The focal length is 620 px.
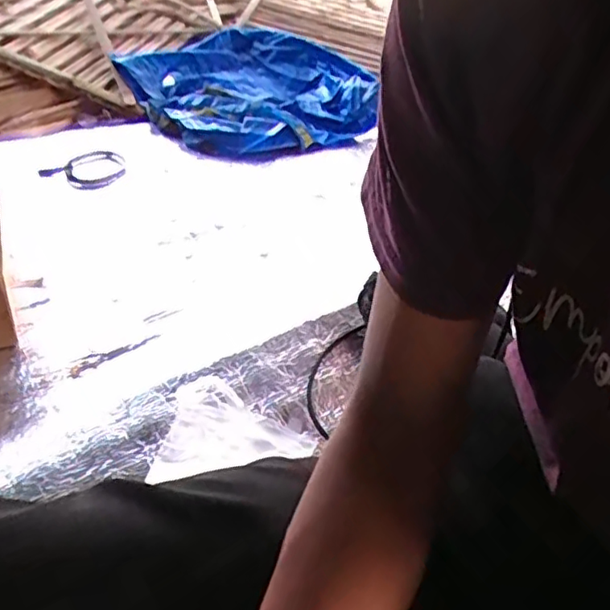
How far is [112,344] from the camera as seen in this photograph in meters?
0.722

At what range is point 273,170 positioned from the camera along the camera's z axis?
44.27 inches

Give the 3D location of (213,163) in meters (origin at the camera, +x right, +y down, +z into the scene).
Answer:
(-0.166, -0.257, 1.130)

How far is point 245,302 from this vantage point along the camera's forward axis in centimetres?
88.7

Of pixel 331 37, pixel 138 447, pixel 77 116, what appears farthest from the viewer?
pixel 331 37

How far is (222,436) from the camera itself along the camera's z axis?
0.583m

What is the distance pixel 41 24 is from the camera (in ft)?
4.895

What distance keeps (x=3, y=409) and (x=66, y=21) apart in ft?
4.141

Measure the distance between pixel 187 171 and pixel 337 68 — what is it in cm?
49.7

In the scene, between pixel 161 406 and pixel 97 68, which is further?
pixel 97 68

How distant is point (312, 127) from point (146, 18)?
2.169 feet

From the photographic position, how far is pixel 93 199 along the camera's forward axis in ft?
3.353

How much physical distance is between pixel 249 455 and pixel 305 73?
1.090 m

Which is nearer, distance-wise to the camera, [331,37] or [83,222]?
[83,222]

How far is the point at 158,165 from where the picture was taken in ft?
3.689

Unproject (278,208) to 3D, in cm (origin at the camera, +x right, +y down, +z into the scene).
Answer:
(-4.3, -16.1, 103.0)

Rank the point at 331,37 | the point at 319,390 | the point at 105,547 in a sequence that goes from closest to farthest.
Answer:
the point at 105,547 → the point at 319,390 → the point at 331,37

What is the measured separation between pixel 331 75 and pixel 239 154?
0.384m

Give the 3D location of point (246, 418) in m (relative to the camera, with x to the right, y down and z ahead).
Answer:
(-0.054, 0.105, 0.571)

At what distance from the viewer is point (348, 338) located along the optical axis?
0.725m

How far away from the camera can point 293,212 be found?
1.031 metres

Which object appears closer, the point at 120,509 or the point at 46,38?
the point at 120,509

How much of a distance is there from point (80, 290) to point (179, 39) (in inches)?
41.66
